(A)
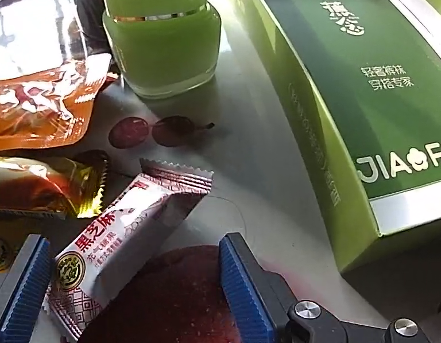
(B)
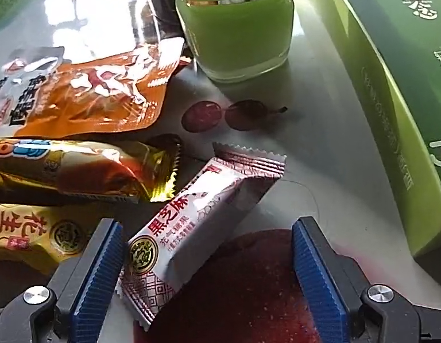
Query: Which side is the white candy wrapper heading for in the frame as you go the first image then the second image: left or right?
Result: right
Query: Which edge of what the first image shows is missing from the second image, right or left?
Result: right
